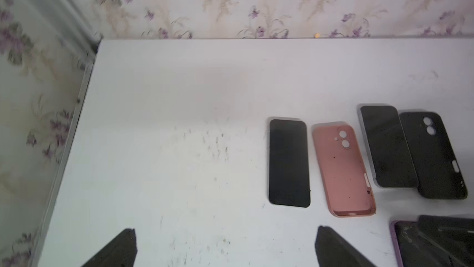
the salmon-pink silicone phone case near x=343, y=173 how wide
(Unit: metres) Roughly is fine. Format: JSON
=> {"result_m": 0.08}
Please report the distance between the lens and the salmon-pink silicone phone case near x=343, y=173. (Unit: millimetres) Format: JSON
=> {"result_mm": 329}
